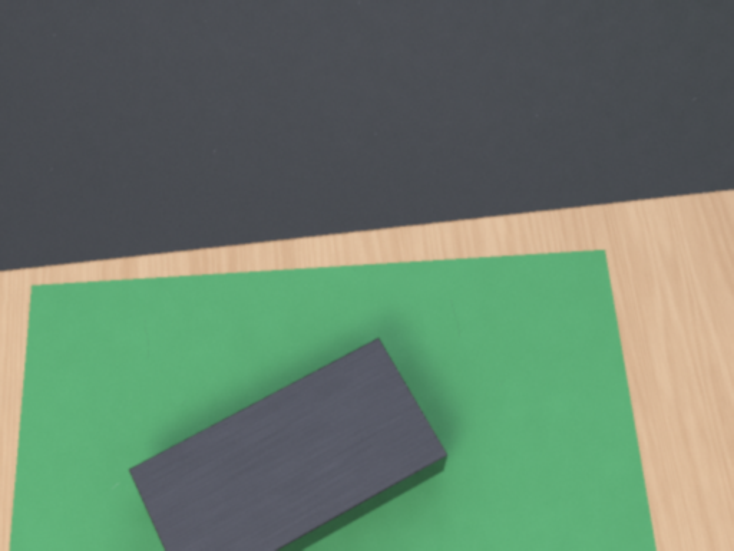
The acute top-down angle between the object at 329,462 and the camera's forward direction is 64°.
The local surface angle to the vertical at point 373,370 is 90°.
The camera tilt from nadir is 23°.
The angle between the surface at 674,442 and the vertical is 90°.
